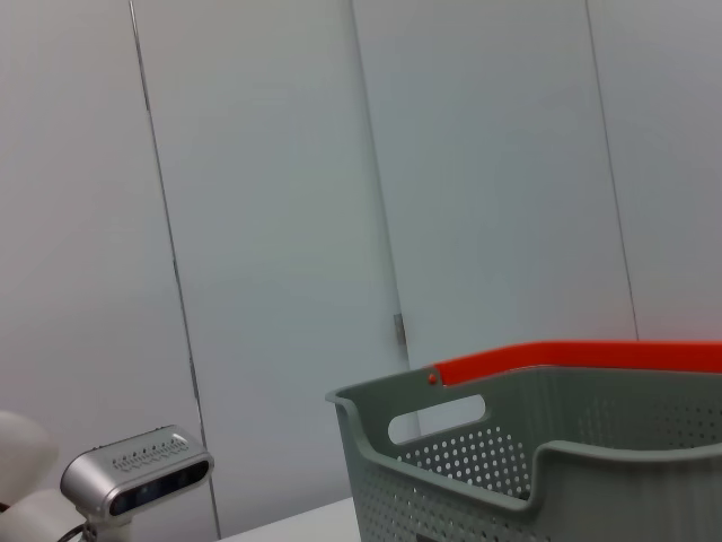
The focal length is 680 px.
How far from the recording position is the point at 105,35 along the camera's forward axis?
0.839m

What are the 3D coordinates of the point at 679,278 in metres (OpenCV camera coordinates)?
(0.269, 0.004, 0.593)

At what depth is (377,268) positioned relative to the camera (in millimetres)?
970

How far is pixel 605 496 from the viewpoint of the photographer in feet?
1.050

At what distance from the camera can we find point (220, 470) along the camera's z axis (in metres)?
0.891

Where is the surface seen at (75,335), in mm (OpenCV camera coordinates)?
(-351, 75, 827)

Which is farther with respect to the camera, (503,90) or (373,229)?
(373,229)

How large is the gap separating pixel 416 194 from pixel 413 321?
178 millimetres

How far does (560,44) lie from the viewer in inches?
26.29

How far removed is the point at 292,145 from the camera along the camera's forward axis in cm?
92.4

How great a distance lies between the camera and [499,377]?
67.6 centimetres

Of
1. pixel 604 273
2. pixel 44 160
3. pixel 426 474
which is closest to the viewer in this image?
pixel 426 474

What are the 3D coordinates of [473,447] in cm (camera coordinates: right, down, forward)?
(10.1, 16.7, 65.8)

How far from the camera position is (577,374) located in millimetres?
648

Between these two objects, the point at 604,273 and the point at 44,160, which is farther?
the point at 44,160

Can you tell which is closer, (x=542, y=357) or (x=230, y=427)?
(x=542, y=357)

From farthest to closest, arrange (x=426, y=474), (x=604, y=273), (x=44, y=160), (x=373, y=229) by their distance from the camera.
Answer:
(x=373, y=229), (x=44, y=160), (x=604, y=273), (x=426, y=474)

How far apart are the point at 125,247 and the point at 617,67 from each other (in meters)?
0.590

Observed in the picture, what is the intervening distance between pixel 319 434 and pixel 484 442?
334mm

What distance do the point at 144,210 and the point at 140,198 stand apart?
0.016 m

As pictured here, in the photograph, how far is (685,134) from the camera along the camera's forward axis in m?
0.570

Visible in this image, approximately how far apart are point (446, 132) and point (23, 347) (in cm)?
56.1

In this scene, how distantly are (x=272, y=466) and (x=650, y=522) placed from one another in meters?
0.674
